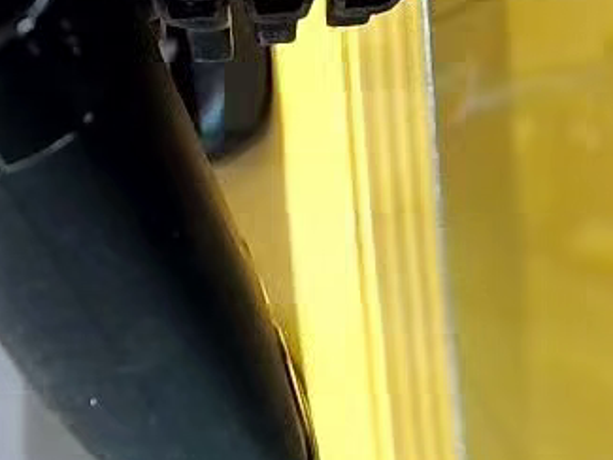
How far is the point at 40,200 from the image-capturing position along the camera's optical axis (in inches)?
2.47

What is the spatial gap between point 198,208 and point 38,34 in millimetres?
33

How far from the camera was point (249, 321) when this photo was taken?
9.4cm

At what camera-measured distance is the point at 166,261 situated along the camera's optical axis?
76 millimetres

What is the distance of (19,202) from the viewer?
62 millimetres

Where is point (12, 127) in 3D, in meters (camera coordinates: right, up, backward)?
(-0.032, 0.011, -0.057)

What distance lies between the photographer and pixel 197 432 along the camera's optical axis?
9.3 centimetres

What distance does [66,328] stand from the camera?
75 millimetres

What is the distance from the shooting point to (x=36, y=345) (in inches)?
3.03

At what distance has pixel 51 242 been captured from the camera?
66mm

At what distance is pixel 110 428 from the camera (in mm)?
89

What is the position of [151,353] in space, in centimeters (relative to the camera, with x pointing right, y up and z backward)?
(-2.3, -1.8, -8.1)

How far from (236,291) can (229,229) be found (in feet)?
0.033

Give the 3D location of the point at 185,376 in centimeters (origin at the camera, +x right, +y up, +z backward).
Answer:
(-1.9, -2.2, -8.6)

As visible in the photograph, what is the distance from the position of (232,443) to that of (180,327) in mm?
27
